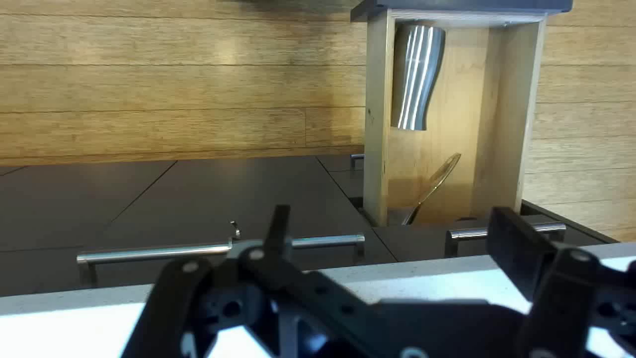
Q: How far is point [145, 171] to the drawer at [527, 99]? Roughly is fine.
A: Roughly 99 cm.
Q: How far is point [494, 20] to point [300, 343]? Roughly is fine.
A: Roughly 67 cm.
Q: How far is point [207, 102] to point [564, 134]? Roughly is fine.
A: Roughly 133 cm.
Q: How far is point [609, 22] to point [243, 68]? Roughly is fine.
A: Roughly 131 cm.
Q: Report the depth difference of the drawer at [527, 99] with respect to point [300, 343]. Roughly is fine.
A: Roughly 54 cm.
Q: How far is point [145, 171] from where the picture was taken? Roughly is fine.
A: Roughly 108 cm.
